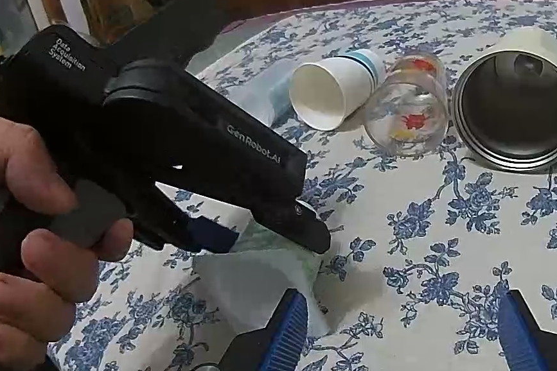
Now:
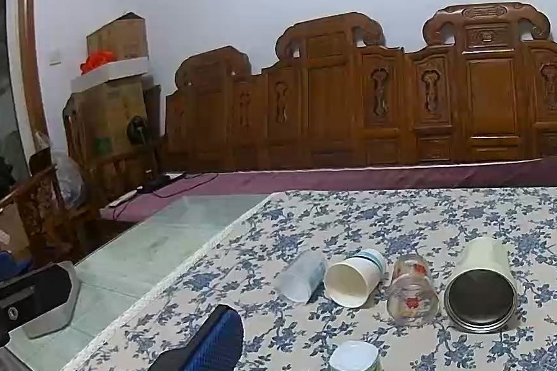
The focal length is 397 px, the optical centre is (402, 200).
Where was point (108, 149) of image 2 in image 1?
[128, 17]
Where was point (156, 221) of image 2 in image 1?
hidden
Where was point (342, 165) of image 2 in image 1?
out of view
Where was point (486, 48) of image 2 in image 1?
out of view
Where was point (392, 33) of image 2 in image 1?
out of view
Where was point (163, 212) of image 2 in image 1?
hidden
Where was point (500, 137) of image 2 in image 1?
out of view
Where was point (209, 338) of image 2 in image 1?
on the gripper
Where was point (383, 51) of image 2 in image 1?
out of view
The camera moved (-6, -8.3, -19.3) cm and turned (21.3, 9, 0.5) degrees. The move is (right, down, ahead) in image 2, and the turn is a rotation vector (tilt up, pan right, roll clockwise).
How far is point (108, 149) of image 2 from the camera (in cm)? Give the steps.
Same point in image 1: (128, 17)
Lens distortion: too large to triangulate
Depth by eye ≈ 168.6 cm
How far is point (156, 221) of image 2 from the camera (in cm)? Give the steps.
Same point in image 1: hidden, so can't triangulate
Depth by eye ≈ 98.7 cm
